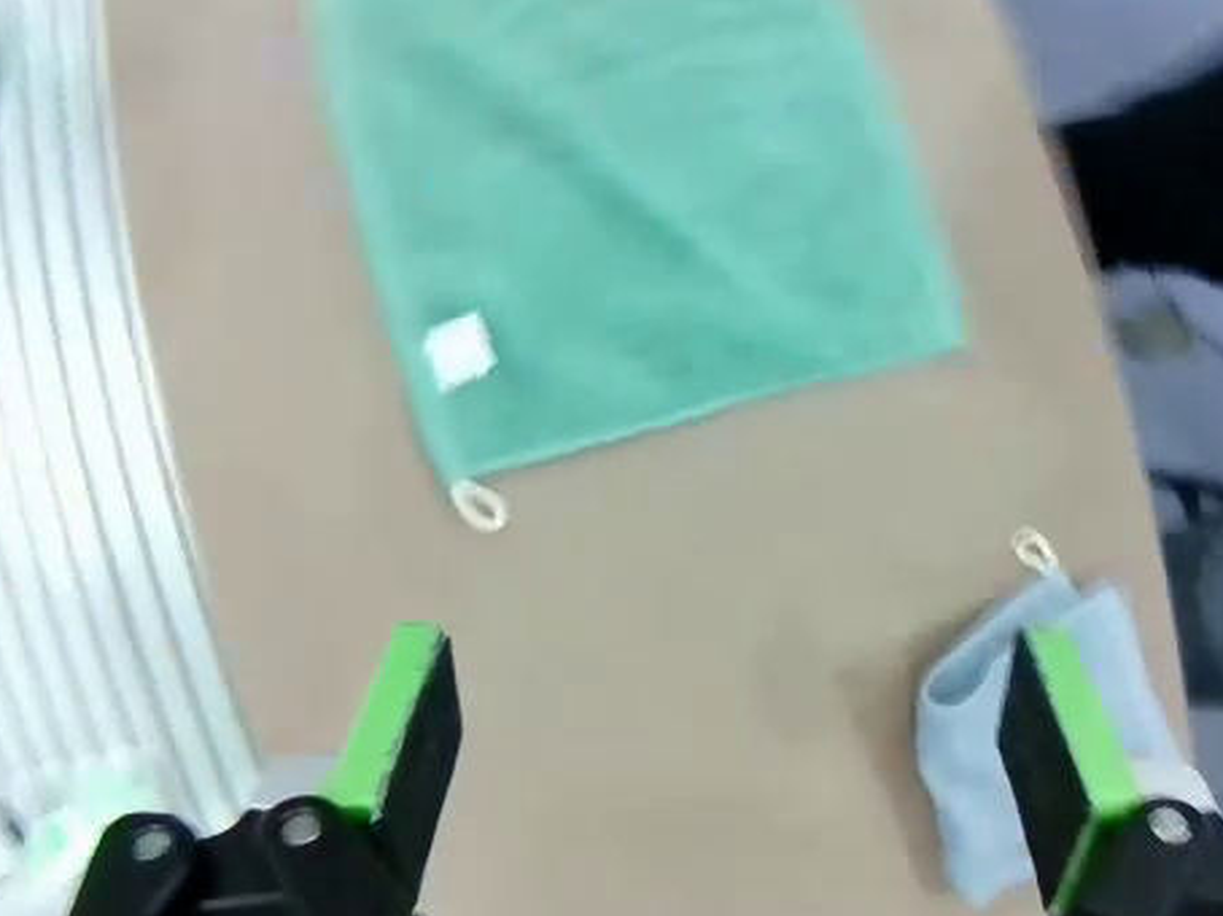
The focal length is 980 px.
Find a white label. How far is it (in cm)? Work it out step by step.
Position in the image: (461, 354)
Opposite edges: (447, 321), (471, 381)
Apparent span = sqrt((471 - 447)^2 + (381 - 321)^2) = 65 px
Real span ≈ 3.6 cm
Depth = focal length * real span / apparent span = 980 * 3.6 / 65 = 54.3 cm
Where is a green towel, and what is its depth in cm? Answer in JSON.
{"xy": [642, 206], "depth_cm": 56.3}
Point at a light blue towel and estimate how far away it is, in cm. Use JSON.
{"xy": [957, 712], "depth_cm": 54.2}
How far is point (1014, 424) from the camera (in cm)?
61.9
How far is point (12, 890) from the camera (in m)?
0.486
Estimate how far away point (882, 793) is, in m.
0.577
